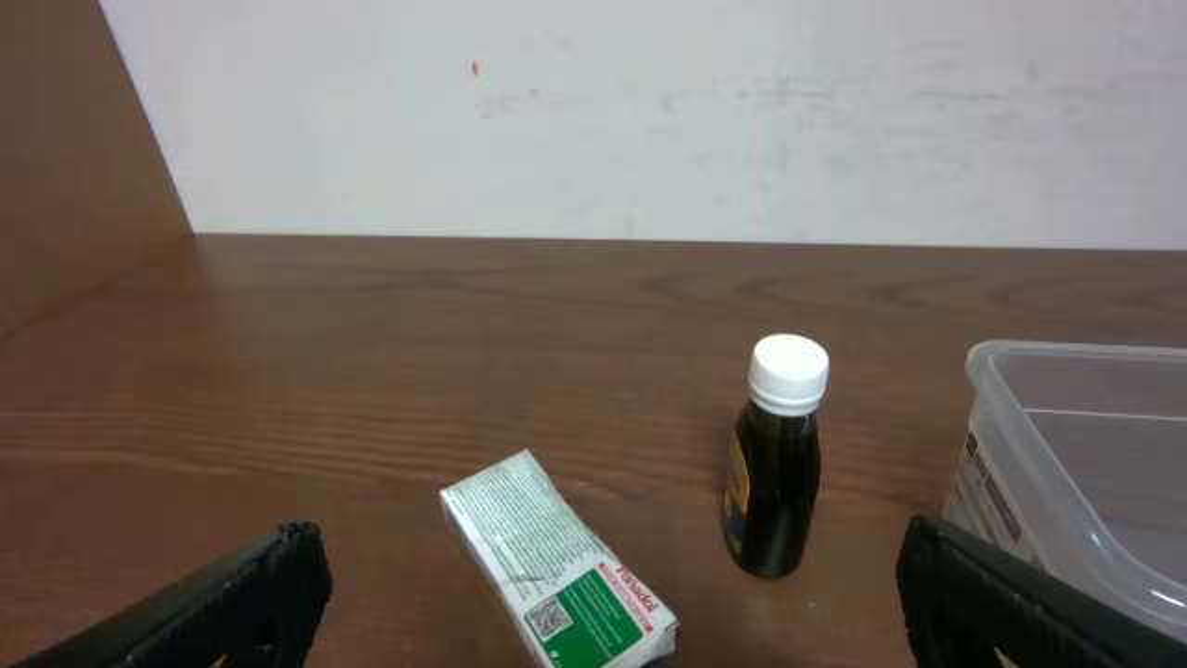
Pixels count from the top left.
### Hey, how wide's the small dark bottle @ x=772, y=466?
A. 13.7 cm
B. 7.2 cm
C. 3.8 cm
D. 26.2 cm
C

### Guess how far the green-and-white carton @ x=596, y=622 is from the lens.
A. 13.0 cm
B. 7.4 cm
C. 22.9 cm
C

